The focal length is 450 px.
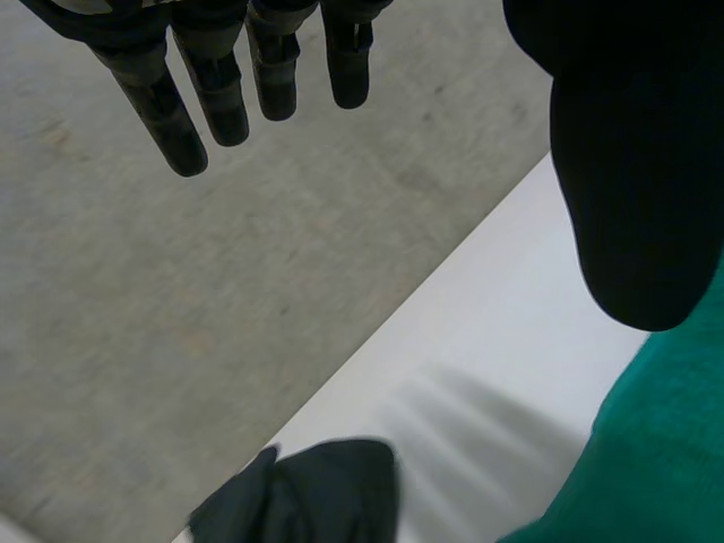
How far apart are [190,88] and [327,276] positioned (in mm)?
269

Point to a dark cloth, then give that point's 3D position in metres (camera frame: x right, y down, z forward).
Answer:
(307, 498), at (-0.033, 0.131, 0.259)

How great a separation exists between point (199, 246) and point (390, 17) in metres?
0.376

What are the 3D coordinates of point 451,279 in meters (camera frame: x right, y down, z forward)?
(0.102, 0.005, 0.510)

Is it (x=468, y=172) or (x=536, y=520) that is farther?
(x=468, y=172)

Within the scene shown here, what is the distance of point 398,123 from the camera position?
1.882 feet

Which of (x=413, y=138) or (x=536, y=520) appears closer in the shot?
(x=536, y=520)

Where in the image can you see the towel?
(645,454)

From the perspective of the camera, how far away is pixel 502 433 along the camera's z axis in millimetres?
252

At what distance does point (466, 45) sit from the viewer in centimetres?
59.4

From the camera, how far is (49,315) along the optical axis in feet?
1.570

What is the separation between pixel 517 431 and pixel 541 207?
305 millimetres

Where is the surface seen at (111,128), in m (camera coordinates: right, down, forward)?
(-0.279, -0.163, 0.488)

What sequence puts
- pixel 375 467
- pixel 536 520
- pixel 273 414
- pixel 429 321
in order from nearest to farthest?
1. pixel 536 520
2. pixel 375 467
3. pixel 429 321
4. pixel 273 414

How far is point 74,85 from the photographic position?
47.7 cm

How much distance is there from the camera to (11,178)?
1.526 feet

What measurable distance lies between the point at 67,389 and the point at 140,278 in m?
0.144

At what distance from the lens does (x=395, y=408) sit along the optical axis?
0.366 meters

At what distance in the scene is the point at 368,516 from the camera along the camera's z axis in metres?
0.244
